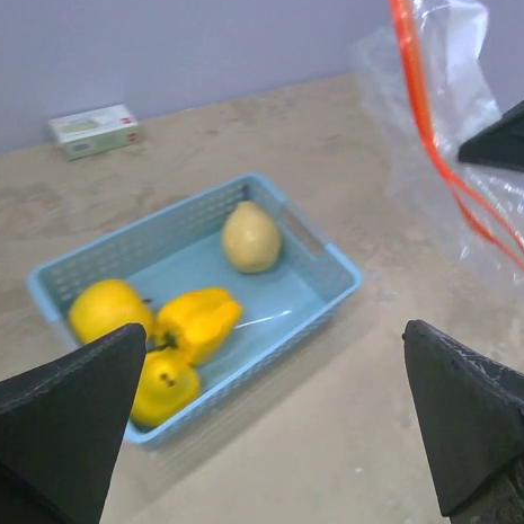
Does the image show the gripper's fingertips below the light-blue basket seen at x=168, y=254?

Yes

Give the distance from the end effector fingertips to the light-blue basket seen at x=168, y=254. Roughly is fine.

432 mm

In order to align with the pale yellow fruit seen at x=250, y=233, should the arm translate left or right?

Left

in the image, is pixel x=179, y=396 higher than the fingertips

No

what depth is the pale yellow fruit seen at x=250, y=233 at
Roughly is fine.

533 mm

